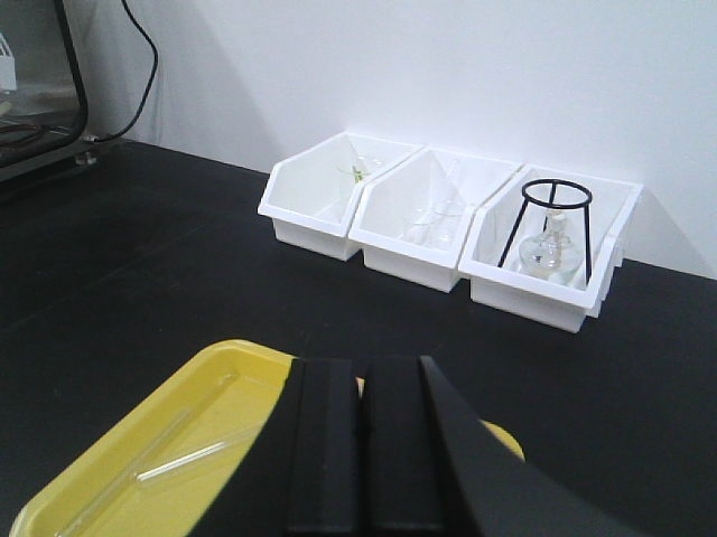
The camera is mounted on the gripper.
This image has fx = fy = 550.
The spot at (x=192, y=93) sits 42.9 inches from the camera.
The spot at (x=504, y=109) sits 30.4 inches from the camera.
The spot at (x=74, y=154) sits 42.3 inches from the camera.
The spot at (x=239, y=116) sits 41.4 inches from the camera.
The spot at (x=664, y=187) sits 27.8 inches from the camera.
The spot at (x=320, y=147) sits 34.4 inches from the camera.
